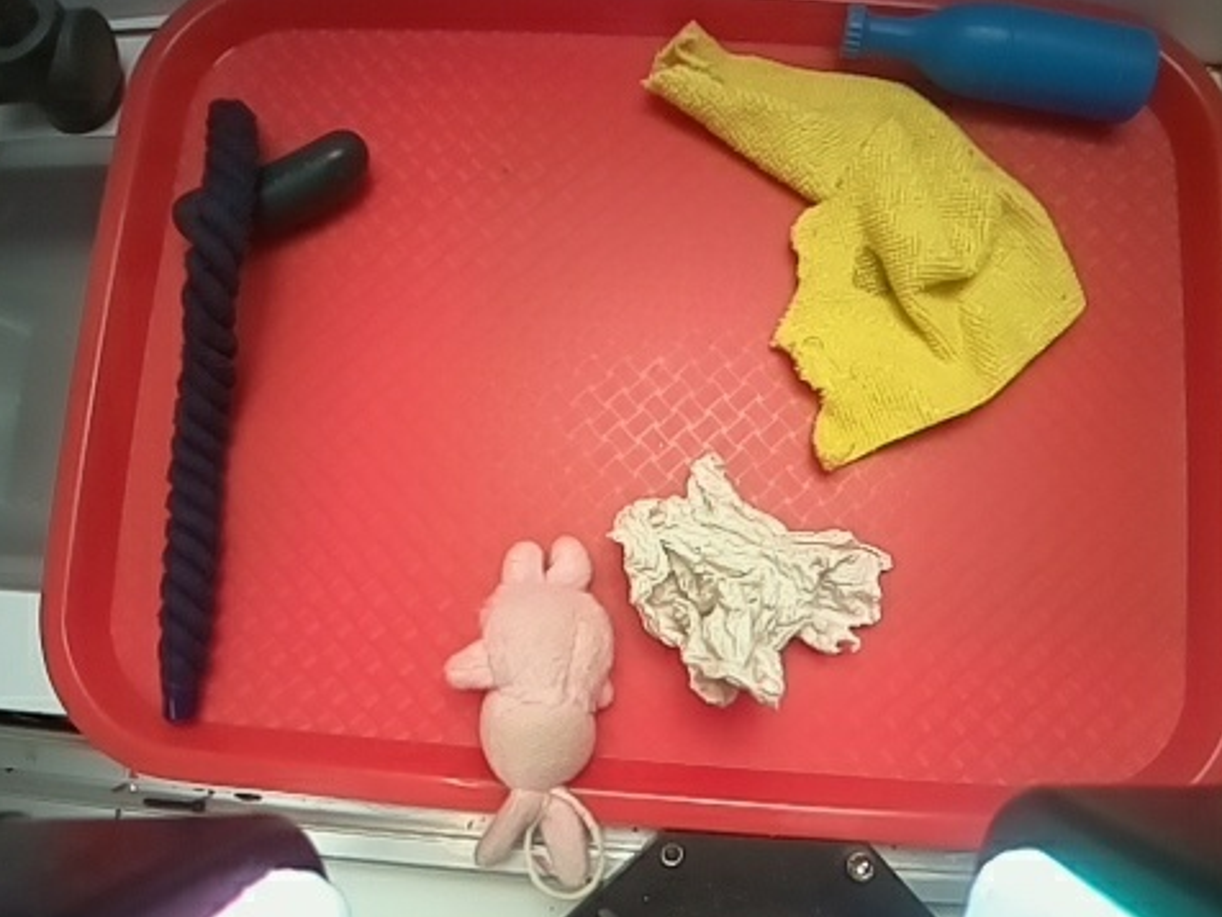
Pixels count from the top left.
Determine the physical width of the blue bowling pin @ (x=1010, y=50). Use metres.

Approximately 0.035 metres.

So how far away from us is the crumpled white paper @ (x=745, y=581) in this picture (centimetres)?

It's 26.0 centimetres away.

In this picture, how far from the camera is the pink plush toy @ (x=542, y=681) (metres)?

Approximately 0.249 metres.

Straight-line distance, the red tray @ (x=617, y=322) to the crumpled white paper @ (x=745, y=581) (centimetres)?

It comes to 10.9 centimetres.

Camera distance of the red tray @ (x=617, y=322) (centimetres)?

It's roughly 30.3 centimetres from the lens.

